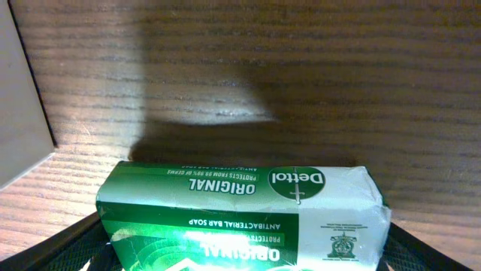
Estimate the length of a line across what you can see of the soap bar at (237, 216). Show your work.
Actual size ≈ 8.4 cm
Opposite edges: (99, 216), (390, 216)
Size in pixels = 390 - 99 = 291 px
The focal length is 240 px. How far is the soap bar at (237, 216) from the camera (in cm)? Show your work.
Distance from the camera = focal length · actual size / size in pixels = 240 · 8.4 / 291 = 6.9 cm
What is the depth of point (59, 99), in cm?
8.8
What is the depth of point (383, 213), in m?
0.066
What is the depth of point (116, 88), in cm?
8.3
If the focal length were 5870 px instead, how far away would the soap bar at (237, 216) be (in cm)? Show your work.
Distance from the camera = focal length · actual size / size in pixels = 5870 · 8.4 / 291 = 169.4 cm
